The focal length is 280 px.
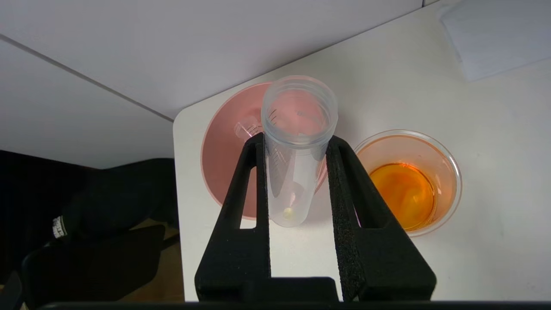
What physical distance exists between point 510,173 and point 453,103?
0.287 feet

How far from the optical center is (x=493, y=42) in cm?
28.9

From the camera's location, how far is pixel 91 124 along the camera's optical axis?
438mm

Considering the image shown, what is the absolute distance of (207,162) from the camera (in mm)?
320

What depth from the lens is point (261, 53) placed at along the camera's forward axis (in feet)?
1.189

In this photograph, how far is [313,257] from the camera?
31.6cm

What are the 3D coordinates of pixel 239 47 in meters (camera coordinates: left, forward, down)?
(0.041, 0.344, -0.131)

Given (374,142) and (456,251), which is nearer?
(374,142)

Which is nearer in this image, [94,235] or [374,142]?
[374,142]

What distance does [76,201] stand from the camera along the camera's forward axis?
727 mm

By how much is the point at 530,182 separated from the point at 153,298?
4.649 feet

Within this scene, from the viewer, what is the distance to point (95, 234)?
0.723 meters

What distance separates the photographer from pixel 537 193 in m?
0.252

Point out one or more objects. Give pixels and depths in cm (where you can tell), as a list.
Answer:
- pink bowl [222, 172]: 33.1 cm
- clear empty tube [245, 128]
- beaker [407, 180]

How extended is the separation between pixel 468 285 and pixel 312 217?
6.30 inches

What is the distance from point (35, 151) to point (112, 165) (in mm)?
147

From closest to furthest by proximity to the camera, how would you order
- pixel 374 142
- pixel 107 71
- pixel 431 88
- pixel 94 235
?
1. pixel 374 142
2. pixel 431 88
3. pixel 107 71
4. pixel 94 235

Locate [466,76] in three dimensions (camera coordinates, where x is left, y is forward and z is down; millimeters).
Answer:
(-210, 299, -83)
